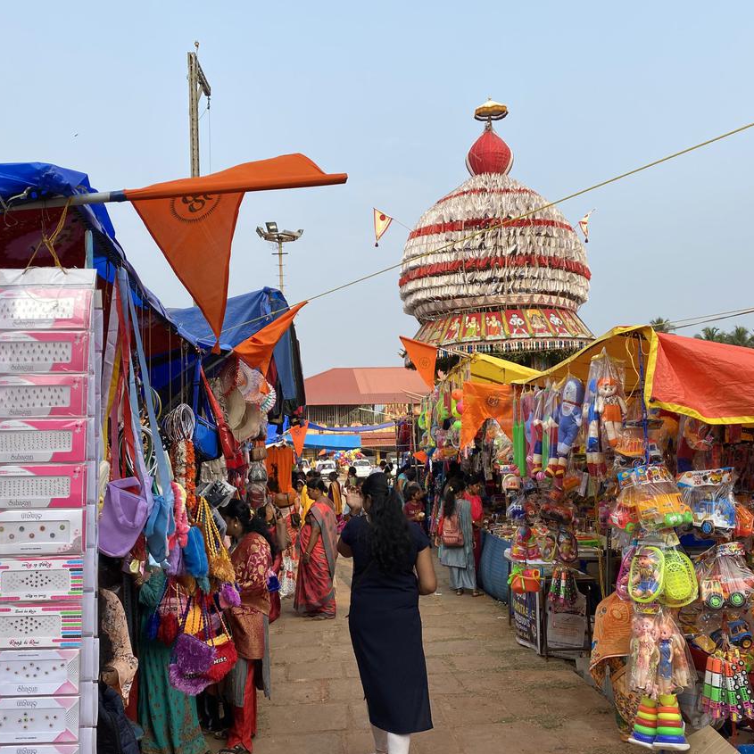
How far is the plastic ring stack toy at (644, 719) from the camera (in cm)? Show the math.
Endpoints: (654, 698), (640, 746)
True size ≈ 25.5 cm
Size in the image = √((654 − 640)² + (746 − 698)²) = 50 px
Focal length ≈ 760 px
Depth = focal length × true size ÷ size in the image = 760 × 25.5 ÷ 50 = 387.6 cm
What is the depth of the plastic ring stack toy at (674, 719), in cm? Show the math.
Endpoints: (674, 694), (670, 750)
True size ≈ 28.3 cm
Size in the image = √((674 − 670)² + (750 − 694)²) = 56 px
Depth = focal length × true size ÷ size in the image = 760 × 28.3 ÷ 56 = 384.1 cm
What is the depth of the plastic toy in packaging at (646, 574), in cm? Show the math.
Endpoints: (647, 545), (644, 604)
True size ≈ 31.0 cm
Size in the image = √((647 − 644)² + (604 − 545)²) = 59 px
Depth = focal length × true size ÷ size in the image = 760 × 31.0 ÷ 59 = 399.3 cm
